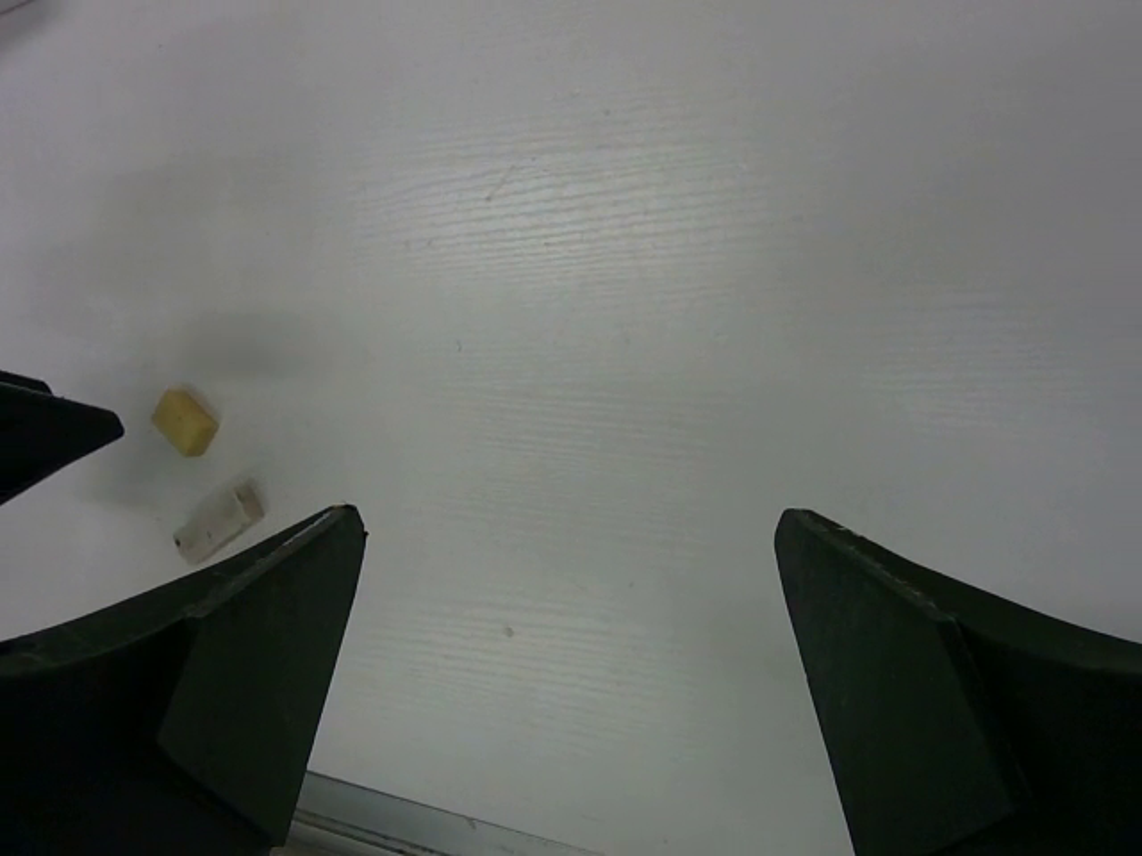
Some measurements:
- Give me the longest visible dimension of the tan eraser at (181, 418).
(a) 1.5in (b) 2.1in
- a
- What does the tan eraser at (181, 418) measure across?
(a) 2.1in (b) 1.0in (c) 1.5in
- b
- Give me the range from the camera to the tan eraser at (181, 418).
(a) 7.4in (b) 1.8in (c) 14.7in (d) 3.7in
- c
